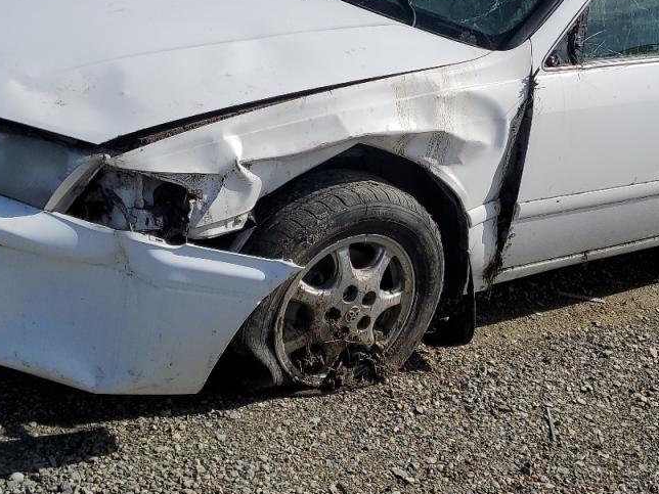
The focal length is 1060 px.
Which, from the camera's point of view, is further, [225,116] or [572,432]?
[572,432]

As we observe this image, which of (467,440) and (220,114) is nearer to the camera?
(220,114)

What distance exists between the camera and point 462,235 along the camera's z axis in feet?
11.1

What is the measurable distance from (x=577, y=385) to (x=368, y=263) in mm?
974

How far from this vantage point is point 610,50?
361 cm

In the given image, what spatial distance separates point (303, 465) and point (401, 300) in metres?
0.62

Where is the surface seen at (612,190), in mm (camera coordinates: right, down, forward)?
(1013, -200, 3725)

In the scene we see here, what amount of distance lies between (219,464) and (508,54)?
153 centimetres

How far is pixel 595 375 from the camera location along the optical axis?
3.74 m

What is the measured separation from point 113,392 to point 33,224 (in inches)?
19.0

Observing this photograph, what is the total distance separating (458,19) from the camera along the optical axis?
11.4ft

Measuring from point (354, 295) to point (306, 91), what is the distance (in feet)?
2.17

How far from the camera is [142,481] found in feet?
9.12

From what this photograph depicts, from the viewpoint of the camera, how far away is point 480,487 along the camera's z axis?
3.00 m

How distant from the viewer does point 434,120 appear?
3.12 metres

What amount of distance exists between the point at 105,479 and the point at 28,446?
24 cm

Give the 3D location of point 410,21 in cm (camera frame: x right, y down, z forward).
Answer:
(27, -74, 343)

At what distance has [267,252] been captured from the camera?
2875 millimetres

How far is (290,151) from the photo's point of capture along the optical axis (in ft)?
9.28

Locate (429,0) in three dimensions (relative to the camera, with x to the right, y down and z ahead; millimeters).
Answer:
(341, -844, 3557)

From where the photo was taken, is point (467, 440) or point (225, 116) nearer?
point (225, 116)
